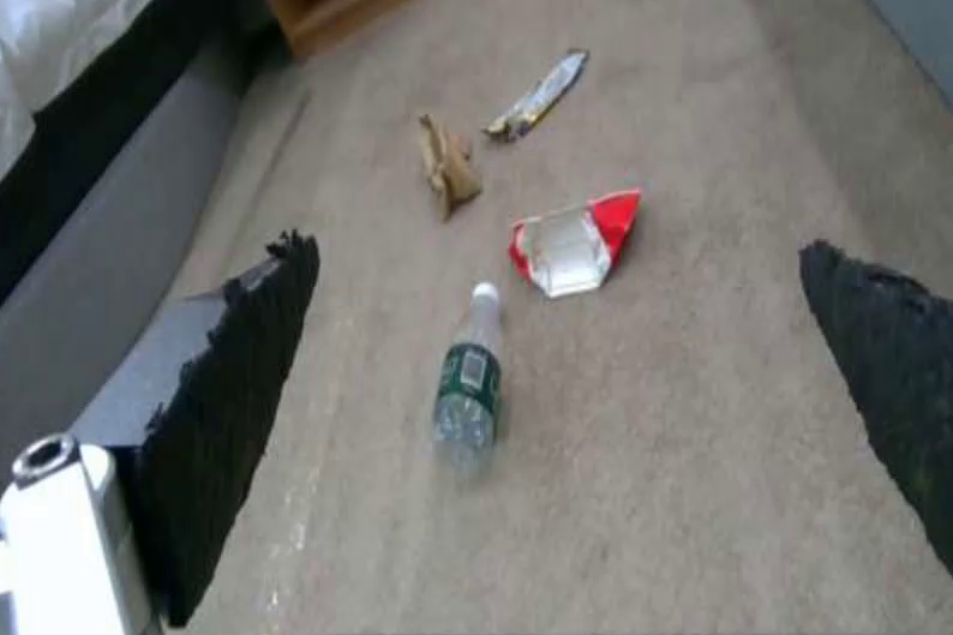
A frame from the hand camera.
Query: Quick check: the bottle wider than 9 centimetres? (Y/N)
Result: N
